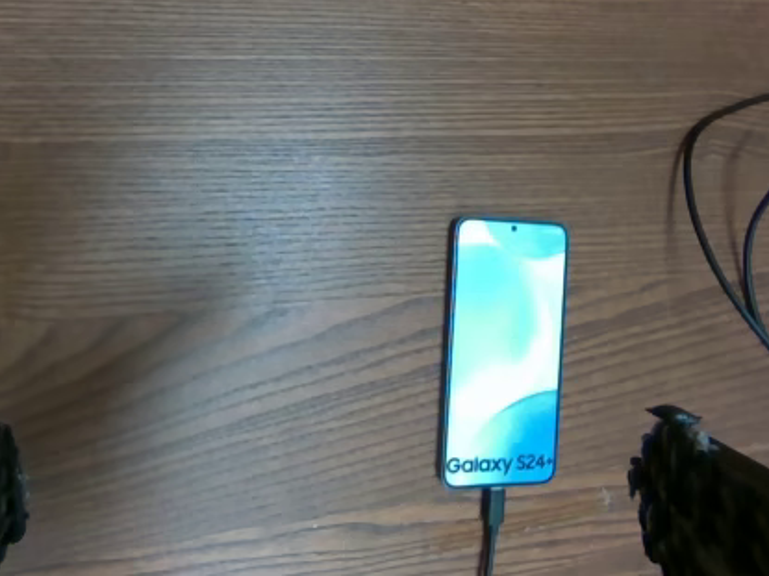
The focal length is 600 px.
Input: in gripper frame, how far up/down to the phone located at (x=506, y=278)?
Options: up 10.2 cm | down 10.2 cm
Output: down 10.2 cm
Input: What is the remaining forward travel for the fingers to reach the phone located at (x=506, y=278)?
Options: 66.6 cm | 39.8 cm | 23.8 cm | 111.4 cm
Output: 23.8 cm
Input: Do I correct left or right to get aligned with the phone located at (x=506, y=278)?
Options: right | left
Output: right
